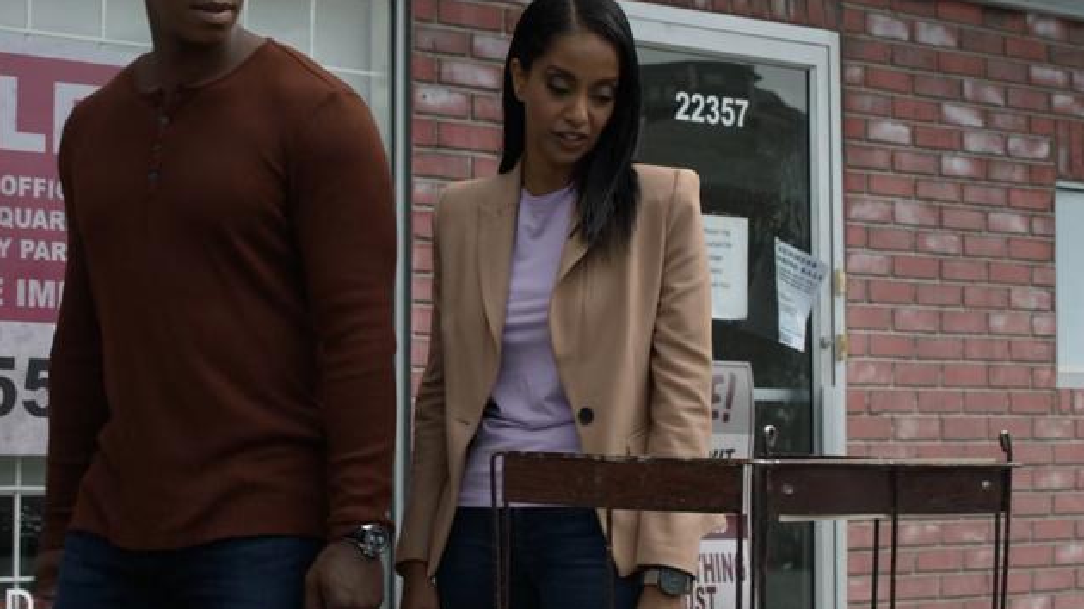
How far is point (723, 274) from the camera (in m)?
6.633
